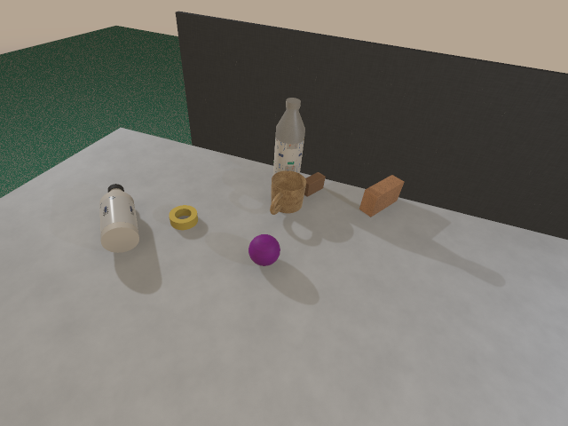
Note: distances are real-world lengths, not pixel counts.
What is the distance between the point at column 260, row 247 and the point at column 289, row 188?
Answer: Approx. 230 millimetres
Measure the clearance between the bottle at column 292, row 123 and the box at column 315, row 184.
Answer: Approx. 21 millimetres
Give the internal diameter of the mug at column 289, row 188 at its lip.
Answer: Approx. 72 millimetres
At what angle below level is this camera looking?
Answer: Approx. 41°
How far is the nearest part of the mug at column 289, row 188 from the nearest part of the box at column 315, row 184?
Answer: Approx. 16 millimetres
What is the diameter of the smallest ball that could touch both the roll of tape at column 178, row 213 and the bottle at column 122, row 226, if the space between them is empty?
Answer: Approx. 58 millimetres
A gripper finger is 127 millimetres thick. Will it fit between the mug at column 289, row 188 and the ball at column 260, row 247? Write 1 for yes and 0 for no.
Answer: 0
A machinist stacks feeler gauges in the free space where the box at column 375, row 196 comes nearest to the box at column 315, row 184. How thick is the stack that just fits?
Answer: Approx. 104 millimetres
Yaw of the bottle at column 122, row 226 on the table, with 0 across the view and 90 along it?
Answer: Approx. 66°
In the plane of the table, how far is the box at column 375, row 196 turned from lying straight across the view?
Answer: Approx. 40°
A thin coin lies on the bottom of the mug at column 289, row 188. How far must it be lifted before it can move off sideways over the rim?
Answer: Approx. 55 millimetres
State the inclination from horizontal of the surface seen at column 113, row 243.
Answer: Approx. 90°
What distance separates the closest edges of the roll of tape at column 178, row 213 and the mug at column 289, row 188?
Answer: Approx. 147 millimetres
